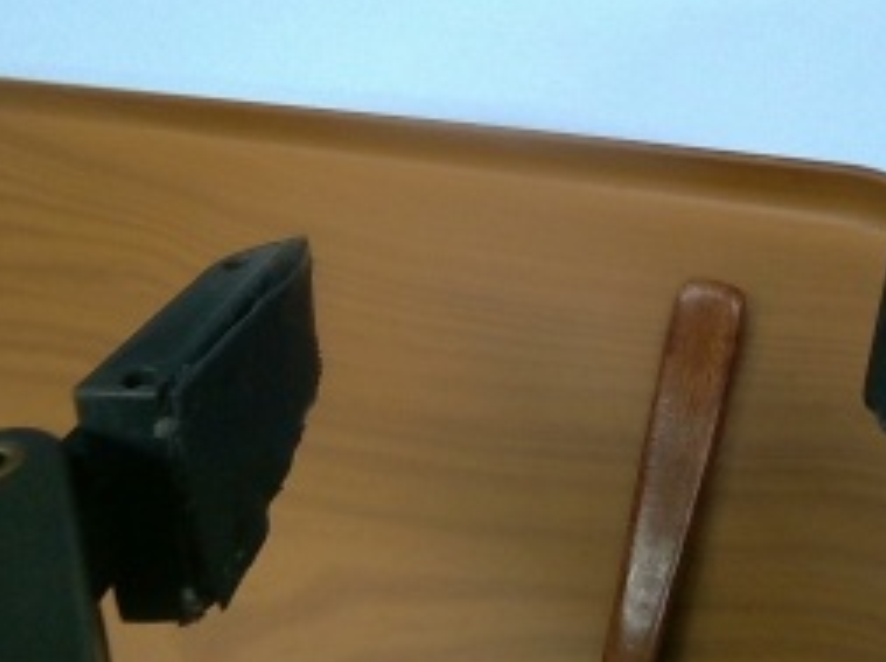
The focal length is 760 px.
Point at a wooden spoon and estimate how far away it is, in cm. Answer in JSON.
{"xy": [702, 348], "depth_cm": 17.3}
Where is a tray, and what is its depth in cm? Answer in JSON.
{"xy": [29, 204], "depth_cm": 26.2}
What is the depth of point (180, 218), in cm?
24.1
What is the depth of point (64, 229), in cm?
25.2
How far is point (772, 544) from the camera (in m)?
0.15
